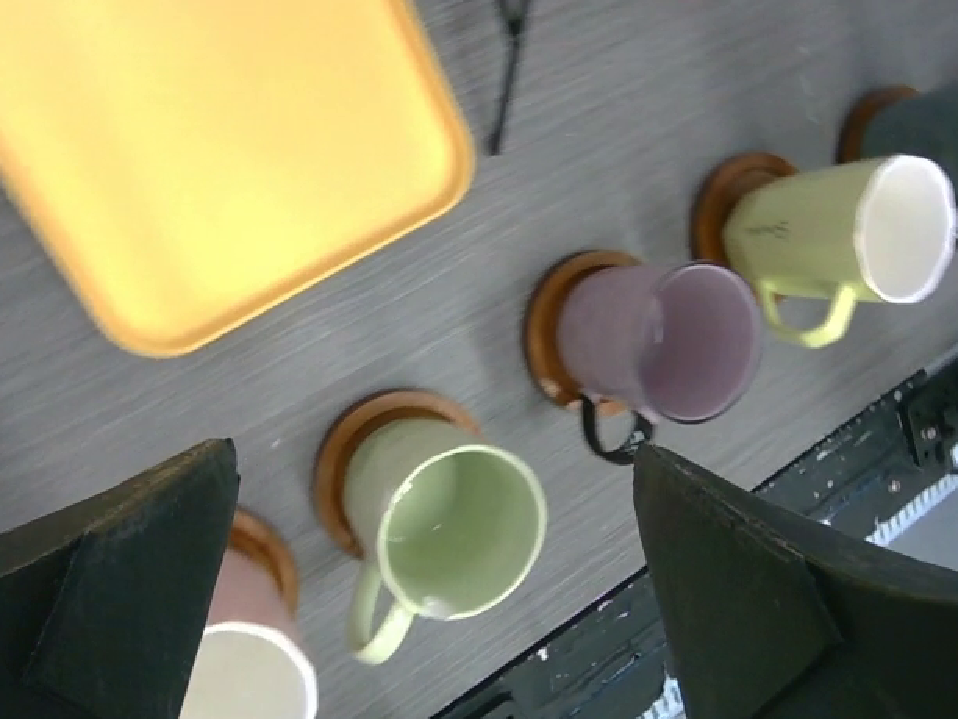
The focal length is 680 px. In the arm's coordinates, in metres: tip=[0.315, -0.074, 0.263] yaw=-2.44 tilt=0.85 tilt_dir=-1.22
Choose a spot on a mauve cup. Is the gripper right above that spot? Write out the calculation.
Mauve cup: pixel (685, 338)
Where the gripper would land: (278, 364)
Gap right in the image ≈ 0.239 m
Gap up in the image ≈ 0.013 m
Image right, in the arm's axes = (cos(yaw), sin(yaw)) = (cos(-2.44), sin(-2.44)) = (-0.764, -0.645)
Image up, in the arm's axes = (-sin(yaw), cos(yaw)) = (0.645, -0.764)
Move = gap right × image right + gap up × image up = 0.239 × (-0.764, -0.645) + 0.013 × (0.645, -0.764) = (-0.174, -0.164) m
New position = tip + move = (0.315, -0.074) + (-0.174, -0.164) = (0.141, -0.238) m
Distance to move = √((-0.174)² + (-0.164)²) = 0.239 m
Lined up (within 0.02 m)? 0.239 ≥ 0.02, so no
